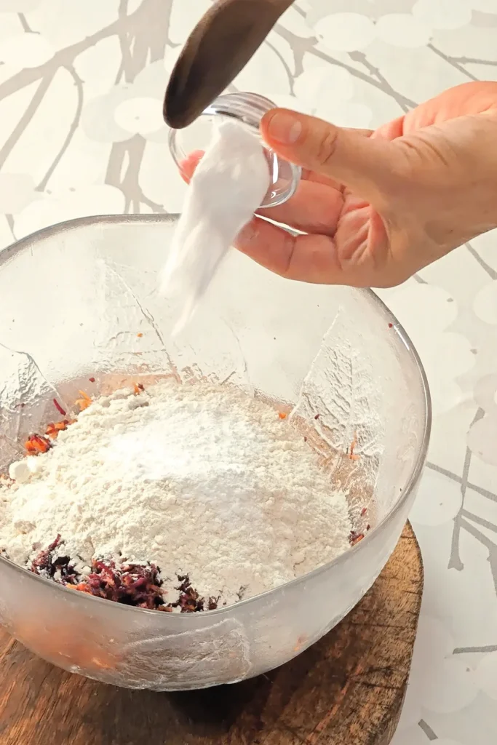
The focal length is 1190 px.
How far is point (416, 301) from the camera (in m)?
0.751
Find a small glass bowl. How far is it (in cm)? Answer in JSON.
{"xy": [249, 119], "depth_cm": 53.4}
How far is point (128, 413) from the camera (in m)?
0.585
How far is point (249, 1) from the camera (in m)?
0.474
